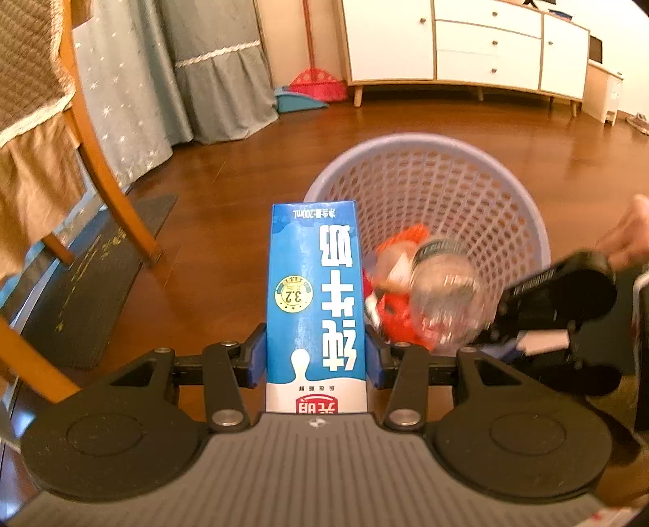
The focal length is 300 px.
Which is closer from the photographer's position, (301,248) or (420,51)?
(301,248)

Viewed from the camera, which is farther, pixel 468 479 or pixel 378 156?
pixel 378 156

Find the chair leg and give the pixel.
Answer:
(109, 186)

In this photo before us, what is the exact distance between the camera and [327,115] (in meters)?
1.177

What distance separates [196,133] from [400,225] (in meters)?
1.079

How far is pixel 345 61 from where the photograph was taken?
1.073m

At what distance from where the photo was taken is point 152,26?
2.518ft

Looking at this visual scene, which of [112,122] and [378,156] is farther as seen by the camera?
[112,122]

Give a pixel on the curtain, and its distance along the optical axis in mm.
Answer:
(203,81), 953 mm

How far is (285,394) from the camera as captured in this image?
0.120 metres

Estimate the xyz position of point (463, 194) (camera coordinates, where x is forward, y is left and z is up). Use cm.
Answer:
(32.0, -16.9, 7.2)

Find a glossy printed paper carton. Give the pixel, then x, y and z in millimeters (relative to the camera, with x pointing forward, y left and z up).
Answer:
(316, 300), at (135, 0, -19)

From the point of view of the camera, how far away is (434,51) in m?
1.008

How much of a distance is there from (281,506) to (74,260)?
0.942 m

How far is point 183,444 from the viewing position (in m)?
0.049

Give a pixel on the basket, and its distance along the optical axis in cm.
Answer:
(507,202), 27.2 cm

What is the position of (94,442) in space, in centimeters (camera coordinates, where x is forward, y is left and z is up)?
(4.2, 4.7, -4.0)

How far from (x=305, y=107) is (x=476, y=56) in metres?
0.839

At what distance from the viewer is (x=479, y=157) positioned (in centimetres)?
27.5

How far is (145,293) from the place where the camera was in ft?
1.801

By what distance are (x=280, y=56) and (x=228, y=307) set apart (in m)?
1.267
